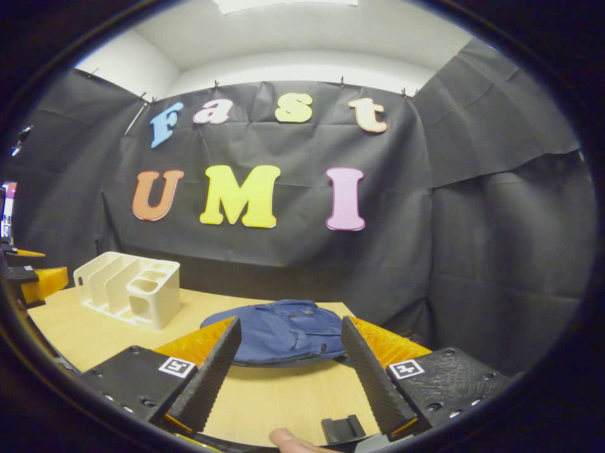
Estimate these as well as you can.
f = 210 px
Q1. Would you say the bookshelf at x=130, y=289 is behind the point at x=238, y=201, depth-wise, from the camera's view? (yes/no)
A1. no

